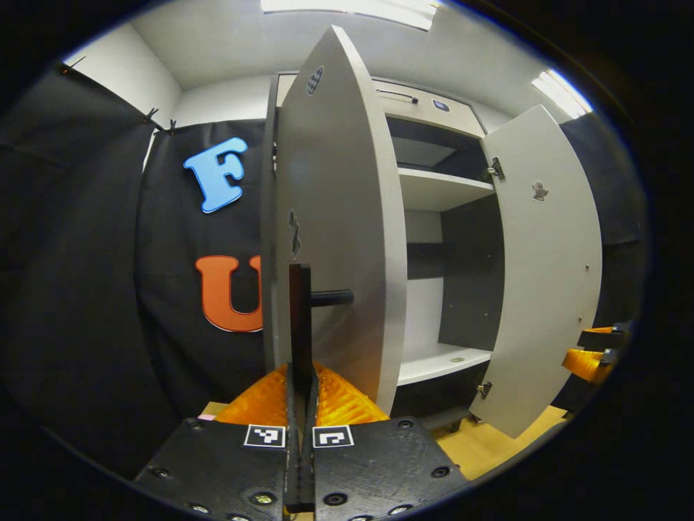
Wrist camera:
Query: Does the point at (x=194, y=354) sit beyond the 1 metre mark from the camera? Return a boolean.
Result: False
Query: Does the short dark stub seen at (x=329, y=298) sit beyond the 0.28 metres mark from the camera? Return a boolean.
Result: False
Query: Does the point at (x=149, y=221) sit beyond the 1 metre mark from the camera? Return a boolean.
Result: False
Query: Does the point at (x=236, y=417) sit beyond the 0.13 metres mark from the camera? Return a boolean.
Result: False
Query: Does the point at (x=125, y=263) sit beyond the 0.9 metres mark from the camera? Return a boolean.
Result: False
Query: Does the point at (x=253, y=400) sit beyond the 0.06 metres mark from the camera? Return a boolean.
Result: True
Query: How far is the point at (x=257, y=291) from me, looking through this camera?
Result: 0.685 metres
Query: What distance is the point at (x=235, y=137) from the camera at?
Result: 0.724 metres
